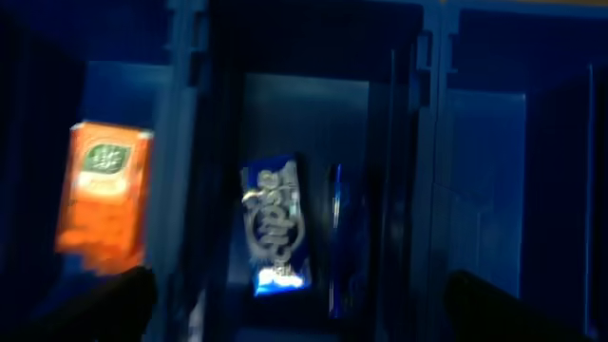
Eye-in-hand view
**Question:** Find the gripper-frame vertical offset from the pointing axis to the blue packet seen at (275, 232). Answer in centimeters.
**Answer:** down by 3.5 cm

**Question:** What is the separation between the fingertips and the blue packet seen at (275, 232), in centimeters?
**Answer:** 7.2 cm

